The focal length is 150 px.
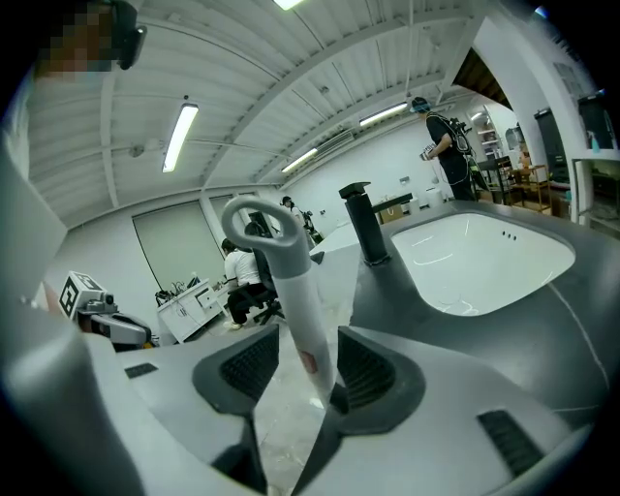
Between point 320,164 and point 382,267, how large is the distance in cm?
469.5

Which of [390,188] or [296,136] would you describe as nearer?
[296,136]

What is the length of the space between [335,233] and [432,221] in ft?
5.826

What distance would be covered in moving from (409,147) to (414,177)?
0.862 metres

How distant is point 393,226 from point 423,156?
53.33 inches

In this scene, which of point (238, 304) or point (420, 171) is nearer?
point (238, 304)

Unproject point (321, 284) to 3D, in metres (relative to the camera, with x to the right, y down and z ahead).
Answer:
(0.122, 0.325, 1.559)

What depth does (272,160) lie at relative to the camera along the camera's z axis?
3438 millimetres

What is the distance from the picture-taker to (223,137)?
6.171ft

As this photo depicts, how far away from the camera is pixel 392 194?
376.6cm

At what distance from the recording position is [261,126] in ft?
6.727

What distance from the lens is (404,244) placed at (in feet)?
1.200

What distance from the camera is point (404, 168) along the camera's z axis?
10.983 ft

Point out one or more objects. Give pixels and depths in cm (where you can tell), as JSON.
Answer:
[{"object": "black tap", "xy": [367, 228], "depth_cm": 28.9}, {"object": "handle", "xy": [295, 311]}]

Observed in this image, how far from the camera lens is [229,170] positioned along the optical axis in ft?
9.492

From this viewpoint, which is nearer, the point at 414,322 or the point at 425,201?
the point at 414,322

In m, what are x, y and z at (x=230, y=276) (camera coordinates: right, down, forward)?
(-0.846, 0.236, 1.435)

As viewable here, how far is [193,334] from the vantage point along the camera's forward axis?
6.606 feet
